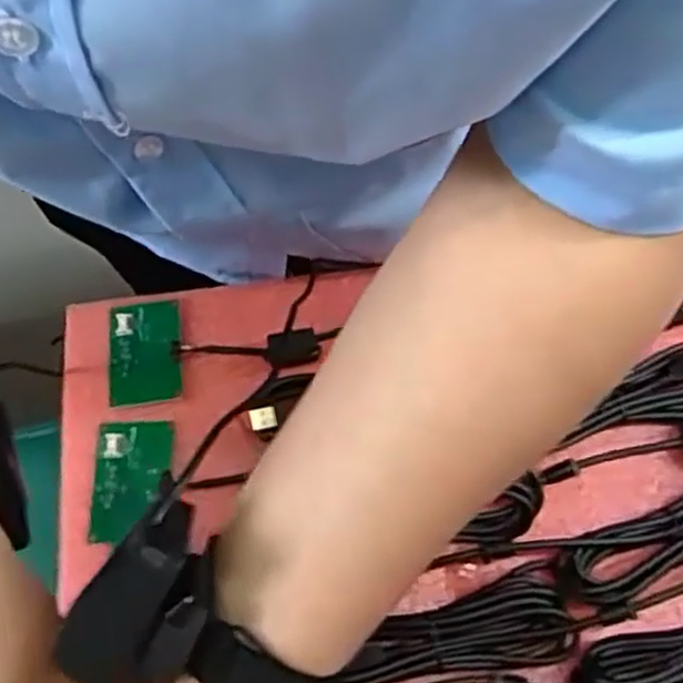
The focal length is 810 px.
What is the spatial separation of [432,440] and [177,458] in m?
0.235

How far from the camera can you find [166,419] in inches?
19.23

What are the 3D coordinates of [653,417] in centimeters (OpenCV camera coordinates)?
(18.4, 4.3, 49.1)

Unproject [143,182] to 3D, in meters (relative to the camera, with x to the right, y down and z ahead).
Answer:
(-0.076, -0.061, 0.305)

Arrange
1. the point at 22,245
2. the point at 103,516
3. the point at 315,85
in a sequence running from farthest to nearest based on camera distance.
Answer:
1. the point at 22,245
2. the point at 103,516
3. the point at 315,85

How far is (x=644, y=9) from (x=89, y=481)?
0.391 metres

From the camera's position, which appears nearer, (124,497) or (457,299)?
(457,299)

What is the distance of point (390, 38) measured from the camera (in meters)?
0.181

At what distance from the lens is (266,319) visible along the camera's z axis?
52.0 cm

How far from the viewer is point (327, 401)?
1.003 ft

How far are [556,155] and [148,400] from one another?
32.2 cm

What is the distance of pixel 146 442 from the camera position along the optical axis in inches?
19.00

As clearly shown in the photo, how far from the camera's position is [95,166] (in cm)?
29.0

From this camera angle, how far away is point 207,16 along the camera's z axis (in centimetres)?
17.5

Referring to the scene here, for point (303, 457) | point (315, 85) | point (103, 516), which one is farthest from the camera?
point (103, 516)

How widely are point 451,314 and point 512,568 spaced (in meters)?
0.232

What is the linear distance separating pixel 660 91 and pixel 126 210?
0.196m

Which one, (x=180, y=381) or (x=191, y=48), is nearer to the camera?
(x=191, y=48)

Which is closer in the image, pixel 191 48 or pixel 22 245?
pixel 191 48

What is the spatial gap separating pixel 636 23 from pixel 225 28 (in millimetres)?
106

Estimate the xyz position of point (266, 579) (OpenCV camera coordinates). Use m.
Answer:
(-0.027, 0.085, 0.303)

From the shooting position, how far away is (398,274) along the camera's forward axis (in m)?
0.300

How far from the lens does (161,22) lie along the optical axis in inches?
7.04
